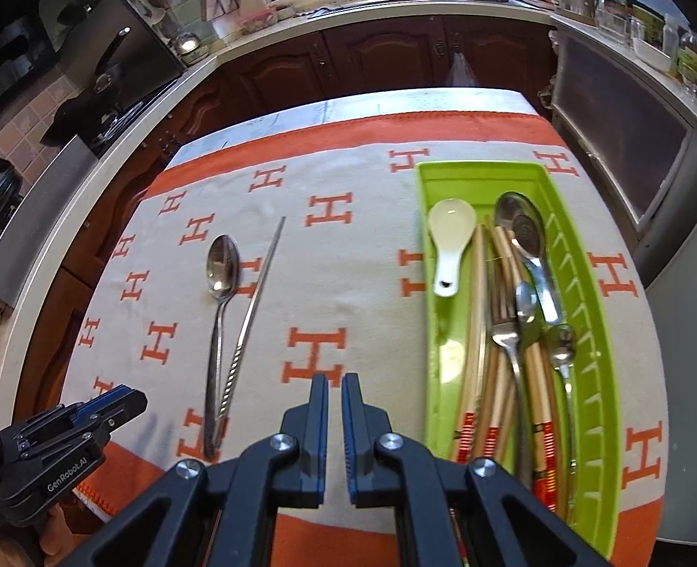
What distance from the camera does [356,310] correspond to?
0.229 metres

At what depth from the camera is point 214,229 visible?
32.6 centimetres

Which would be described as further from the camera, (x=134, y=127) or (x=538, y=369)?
(x=134, y=127)

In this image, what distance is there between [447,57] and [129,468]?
3.739ft

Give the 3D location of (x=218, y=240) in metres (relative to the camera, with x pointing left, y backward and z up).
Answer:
(0.126, -0.275, 0.043)

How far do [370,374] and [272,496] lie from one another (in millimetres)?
145

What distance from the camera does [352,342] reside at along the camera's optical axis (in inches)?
8.50

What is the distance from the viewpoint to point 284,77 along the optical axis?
0.803m

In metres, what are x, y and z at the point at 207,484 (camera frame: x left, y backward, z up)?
(0.037, -0.061, -0.053)

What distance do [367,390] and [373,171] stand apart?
0.743 ft

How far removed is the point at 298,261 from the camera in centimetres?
26.9

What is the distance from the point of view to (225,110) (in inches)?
32.02

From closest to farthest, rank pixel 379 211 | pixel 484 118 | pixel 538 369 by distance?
pixel 538 369 < pixel 379 211 < pixel 484 118

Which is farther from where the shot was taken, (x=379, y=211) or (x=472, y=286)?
(x=379, y=211)

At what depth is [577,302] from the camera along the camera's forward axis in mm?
165

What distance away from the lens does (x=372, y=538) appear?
13.9 cm

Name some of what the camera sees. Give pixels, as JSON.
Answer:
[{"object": "green slotted tray", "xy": [435, 358]}]

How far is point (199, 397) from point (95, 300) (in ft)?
0.950
